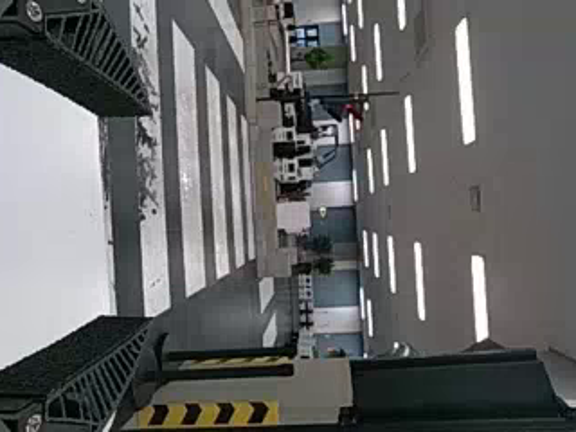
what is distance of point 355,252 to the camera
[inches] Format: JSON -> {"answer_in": 512.1}
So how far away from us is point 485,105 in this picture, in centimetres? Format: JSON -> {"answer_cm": 362.3}
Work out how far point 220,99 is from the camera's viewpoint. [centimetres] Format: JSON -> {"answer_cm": 458.9}
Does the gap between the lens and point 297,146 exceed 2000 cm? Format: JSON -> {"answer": false}
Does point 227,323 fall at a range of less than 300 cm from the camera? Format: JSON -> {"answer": false}
